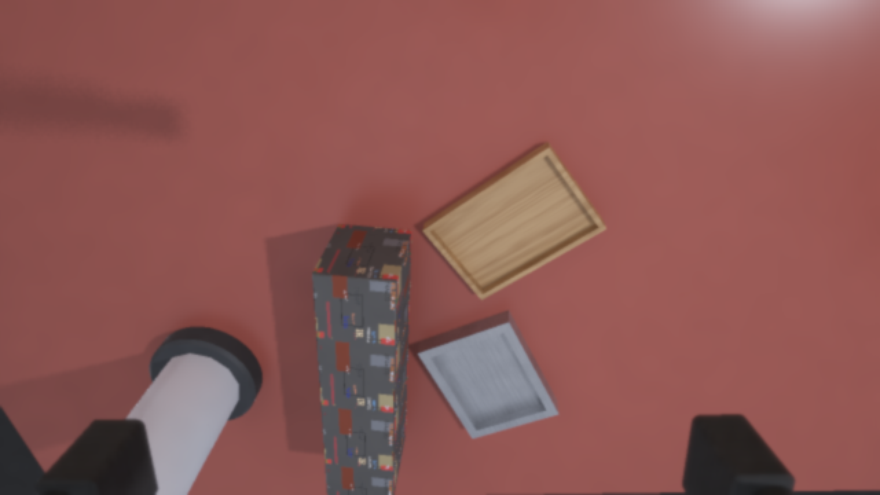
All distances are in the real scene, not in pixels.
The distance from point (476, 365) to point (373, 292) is 13.8 centimetres.
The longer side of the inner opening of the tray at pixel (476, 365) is 8.4 centimetres.
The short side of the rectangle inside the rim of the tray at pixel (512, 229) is 6.3 centimetres.
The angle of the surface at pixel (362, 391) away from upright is 90 deg.
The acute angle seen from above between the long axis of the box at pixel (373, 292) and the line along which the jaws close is 86 deg.
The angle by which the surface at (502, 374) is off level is 0 deg.
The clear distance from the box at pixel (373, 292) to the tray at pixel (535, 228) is 1.1 centimetres.
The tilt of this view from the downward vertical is 30 deg.
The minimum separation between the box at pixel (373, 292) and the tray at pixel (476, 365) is 0.9 centimetres.
